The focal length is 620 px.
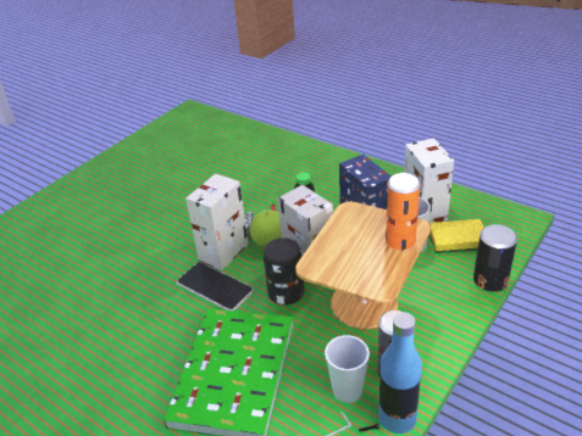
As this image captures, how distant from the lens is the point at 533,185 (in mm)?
2513

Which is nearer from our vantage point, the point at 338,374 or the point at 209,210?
the point at 338,374

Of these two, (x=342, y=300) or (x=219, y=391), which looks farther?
(x=342, y=300)

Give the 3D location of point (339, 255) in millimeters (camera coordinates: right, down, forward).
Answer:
(86, 65, 1095)

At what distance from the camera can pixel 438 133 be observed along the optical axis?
286.7cm

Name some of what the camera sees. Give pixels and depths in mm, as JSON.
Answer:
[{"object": "bottle", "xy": [400, 378], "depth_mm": 900}, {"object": "phone", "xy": [215, 286], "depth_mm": 1255}, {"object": "box", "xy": [431, 175], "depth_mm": 1287}, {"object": "can", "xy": [402, 211], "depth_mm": 1033}]

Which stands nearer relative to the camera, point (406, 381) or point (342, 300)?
point (406, 381)

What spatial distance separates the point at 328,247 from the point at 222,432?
0.359 metres

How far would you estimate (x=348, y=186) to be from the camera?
1.290 meters

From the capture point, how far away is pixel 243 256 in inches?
52.50

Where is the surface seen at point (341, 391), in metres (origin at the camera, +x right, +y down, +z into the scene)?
(0.081, 0.282, 1.016)

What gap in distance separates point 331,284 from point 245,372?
0.213m

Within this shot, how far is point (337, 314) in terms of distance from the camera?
1177 millimetres

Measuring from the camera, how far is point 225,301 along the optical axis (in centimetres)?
122.2

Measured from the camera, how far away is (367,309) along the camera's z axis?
1182mm

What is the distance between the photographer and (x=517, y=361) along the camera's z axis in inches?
73.19

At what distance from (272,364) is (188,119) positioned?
955 mm

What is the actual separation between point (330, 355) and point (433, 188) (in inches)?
18.65
